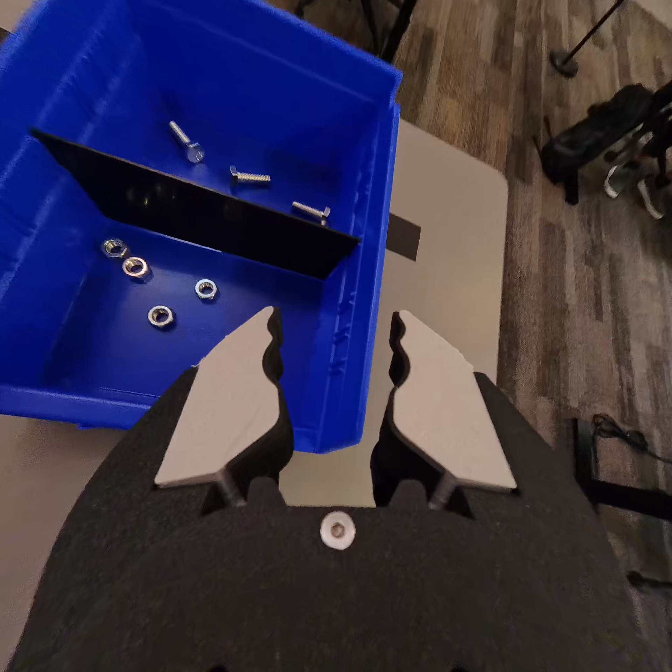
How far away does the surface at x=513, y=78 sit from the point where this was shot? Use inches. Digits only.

70.9

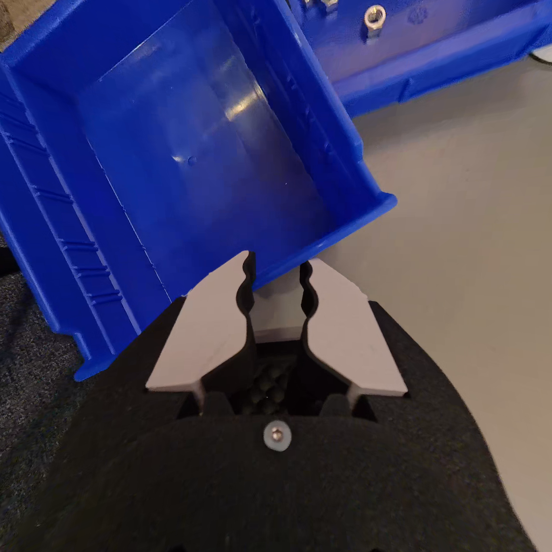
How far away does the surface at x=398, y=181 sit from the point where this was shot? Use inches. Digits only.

7.9

